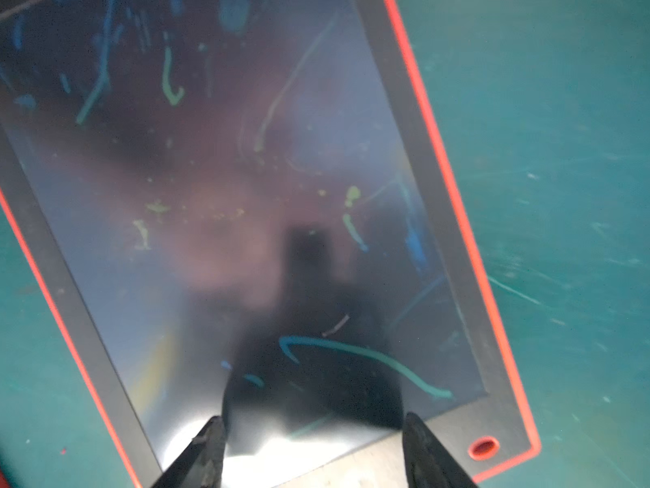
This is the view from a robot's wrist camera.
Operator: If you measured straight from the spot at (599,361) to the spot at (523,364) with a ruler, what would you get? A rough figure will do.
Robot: 3 centimetres
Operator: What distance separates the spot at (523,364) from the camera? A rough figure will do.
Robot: 10 centimetres
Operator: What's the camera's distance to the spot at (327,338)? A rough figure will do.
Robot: 10 centimetres
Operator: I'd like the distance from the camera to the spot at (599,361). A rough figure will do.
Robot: 10 centimetres
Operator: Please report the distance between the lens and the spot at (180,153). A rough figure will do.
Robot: 9 centimetres
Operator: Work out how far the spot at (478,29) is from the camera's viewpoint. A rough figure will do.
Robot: 10 centimetres
